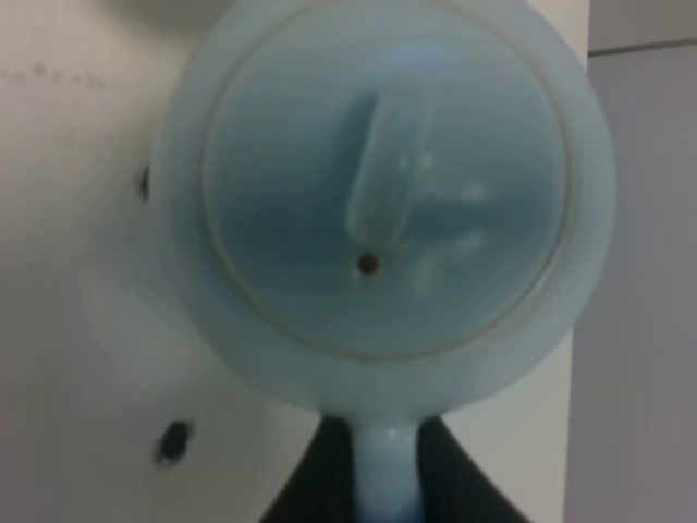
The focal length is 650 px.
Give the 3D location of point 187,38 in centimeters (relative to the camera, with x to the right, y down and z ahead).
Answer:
(-3.9, -5.6, 16.4)

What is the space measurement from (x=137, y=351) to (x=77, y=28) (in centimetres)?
7.6

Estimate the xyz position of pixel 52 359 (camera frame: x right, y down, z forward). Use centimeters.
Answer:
(-6.6, 2.1, 14.8)

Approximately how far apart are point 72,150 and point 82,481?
0.076m

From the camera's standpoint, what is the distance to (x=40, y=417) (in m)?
0.150

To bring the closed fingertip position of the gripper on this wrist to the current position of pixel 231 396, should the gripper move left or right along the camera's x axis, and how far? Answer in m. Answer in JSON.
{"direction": "left", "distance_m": 0.037}

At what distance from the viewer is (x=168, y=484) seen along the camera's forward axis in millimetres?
172

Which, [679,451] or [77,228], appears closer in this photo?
[77,228]

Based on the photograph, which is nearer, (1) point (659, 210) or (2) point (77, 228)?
(2) point (77, 228)

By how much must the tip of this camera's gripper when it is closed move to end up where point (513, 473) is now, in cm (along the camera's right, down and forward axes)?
(6.7, 5.9, 16.6)

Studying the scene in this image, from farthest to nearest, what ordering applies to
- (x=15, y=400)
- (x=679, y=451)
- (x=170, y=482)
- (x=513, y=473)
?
(x=679, y=451), (x=513, y=473), (x=170, y=482), (x=15, y=400)

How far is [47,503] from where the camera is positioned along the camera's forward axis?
14.9cm

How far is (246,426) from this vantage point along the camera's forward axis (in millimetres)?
188

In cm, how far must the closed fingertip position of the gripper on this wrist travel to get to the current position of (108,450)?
7.4

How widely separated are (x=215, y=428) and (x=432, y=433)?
0.091 metres

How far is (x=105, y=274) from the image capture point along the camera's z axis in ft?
0.505

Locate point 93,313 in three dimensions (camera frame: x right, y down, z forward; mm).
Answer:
(-59, 11, 153)

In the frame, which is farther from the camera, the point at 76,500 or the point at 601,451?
the point at 601,451

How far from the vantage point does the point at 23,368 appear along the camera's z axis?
144 mm

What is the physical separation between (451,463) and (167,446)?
0.316 ft

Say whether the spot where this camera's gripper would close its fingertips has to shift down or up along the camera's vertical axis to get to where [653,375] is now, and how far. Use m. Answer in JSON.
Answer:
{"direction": "down", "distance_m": 0.052}

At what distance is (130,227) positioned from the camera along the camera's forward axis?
0.157m

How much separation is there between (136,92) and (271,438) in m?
0.104

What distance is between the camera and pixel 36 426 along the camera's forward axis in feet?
0.491

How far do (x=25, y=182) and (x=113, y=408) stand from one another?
0.057m

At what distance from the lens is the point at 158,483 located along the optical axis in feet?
0.553

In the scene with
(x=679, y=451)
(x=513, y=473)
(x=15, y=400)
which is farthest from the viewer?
(x=679, y=451)
